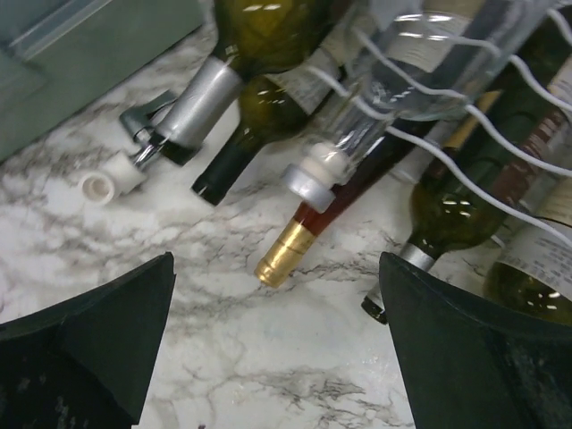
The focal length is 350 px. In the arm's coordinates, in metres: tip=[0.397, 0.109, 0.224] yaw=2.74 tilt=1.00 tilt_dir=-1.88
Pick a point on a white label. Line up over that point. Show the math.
White label: at (420, 48)
Spot straight below the gripper: (314, 261)
Error right in the picture ≈ 0.071 m
Error up in the picture ≈ 0.108 m
Picture right, in the arm's axes = (cos(yaw), sin(yaw)) = (cos(2.74), sin(2.74)) = (-0.920, 0.391)
Picture up, in the arm's axes = (-sin(yaw), cos(yaw)) = (-0.391, -0.920)
Move = error right * picture right + error up * picture up = 0.071 * (-0.920, 0.391) + 0.108 * (-0.391, -0.920) = (-0.108, -0.072) m
Goal = tip + move = (0.397, 0.109) + (-0.108, -0.072) = (0.289, 0.037) m
Distance to move = sqrt((-0.108)^2 + (-0.072)^2) = 0.130 m
Lined up before moving (within 0.02 m)? 0.130 >= 0.02, so no
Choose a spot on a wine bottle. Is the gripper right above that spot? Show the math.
Wine bottle: at (451, 219)
Spot straight below the gripper: (314, 261)
Error right in the picture ≈ 0.115 m
Error up in the picture ≈ 0.031 m
Picture right, in the arm's axes = (cos(yaw), sin(yaw)) = (cos(2.74), sin(2.74)) = (-0.920, 0.391)
Picture up, in the arm's axes = (-sin(yaw), cos(yaw)) = (-0.391, -0.920)
Move = error right * picture right + error up * picture up = 0.115 * (-0.920, 0.391) + 0.031 * (-0.391, -0.920) = (-0.118, 0.016) m
Goal = tip + move = (0.397, 0.109) + (-0.118, 0.016) = (0.279, 0.125) m
Distance to move = sqrt((-0.118)^2 + 0.016^2) = 0.119 m
Lined up (within 0.02 m)? 0.119 >= 0.02, so no
